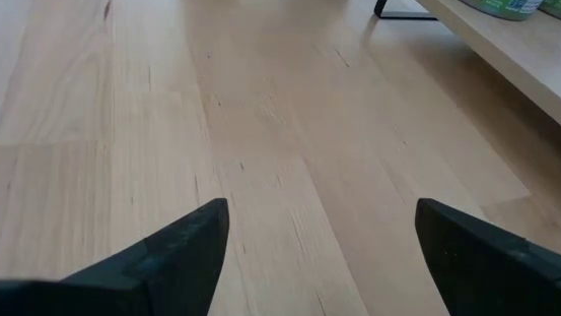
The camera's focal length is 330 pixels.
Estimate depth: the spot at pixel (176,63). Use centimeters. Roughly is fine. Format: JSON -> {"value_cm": 22}
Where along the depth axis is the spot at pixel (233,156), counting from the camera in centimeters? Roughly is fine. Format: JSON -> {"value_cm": 18}
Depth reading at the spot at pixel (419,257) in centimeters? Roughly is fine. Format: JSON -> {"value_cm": 16}
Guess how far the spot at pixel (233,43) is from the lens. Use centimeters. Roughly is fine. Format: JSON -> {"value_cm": 25}
